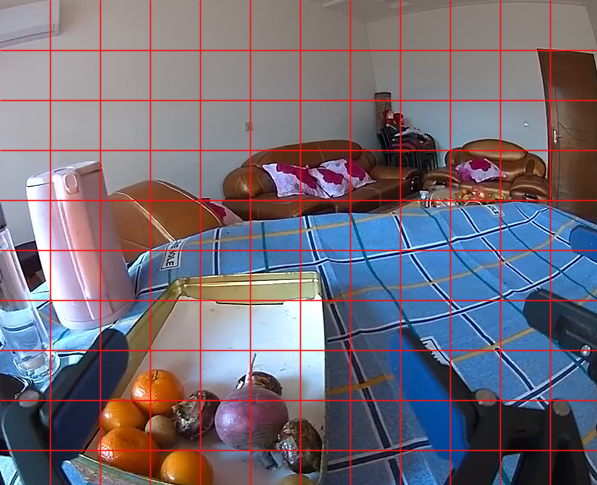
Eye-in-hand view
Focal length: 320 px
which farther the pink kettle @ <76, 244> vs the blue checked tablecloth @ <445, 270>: blue checked tablecloth
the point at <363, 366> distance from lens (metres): 0.3
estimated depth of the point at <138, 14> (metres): 1.9
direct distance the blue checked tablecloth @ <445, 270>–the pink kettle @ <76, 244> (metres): 0.5
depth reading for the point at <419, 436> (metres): 0.2
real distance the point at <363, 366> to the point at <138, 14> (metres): 3.0
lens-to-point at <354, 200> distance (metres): 2.7
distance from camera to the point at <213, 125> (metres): 2.7
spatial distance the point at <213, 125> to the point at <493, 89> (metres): 3.6
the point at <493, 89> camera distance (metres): 3.2
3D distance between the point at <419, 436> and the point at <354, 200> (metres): 2.6
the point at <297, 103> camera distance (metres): 3.3
